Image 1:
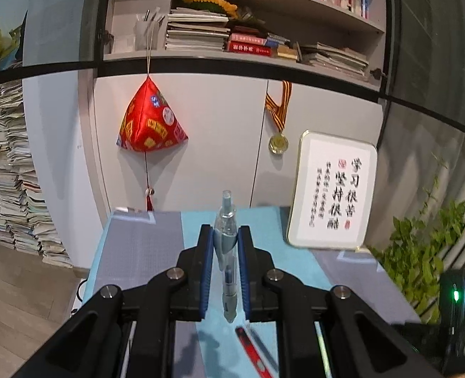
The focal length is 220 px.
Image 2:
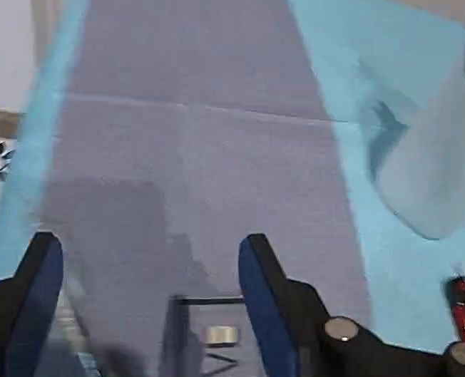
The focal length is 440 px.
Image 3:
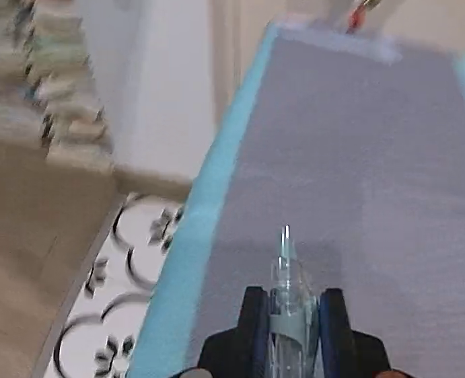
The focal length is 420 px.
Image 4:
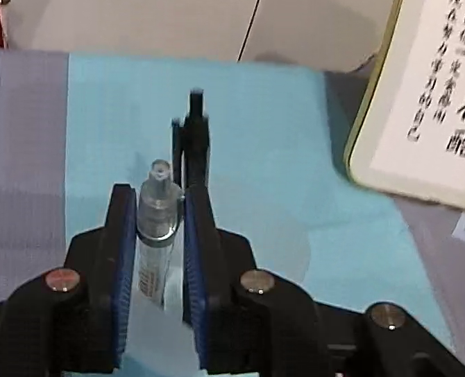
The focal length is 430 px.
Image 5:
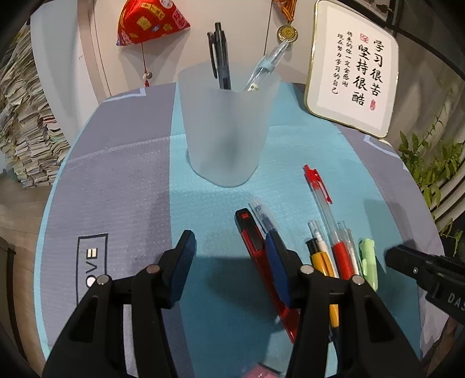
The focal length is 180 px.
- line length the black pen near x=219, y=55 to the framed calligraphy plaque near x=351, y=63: 0.250 m
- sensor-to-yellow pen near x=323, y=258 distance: 0.124 m
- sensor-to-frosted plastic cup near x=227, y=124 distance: 0.112 m
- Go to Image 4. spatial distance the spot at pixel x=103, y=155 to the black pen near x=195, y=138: 0.137 m
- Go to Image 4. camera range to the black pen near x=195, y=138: 0.174 m
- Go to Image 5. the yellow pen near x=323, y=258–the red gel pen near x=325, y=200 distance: 0.063 m
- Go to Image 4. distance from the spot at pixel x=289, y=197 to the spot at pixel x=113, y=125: 0.142 m
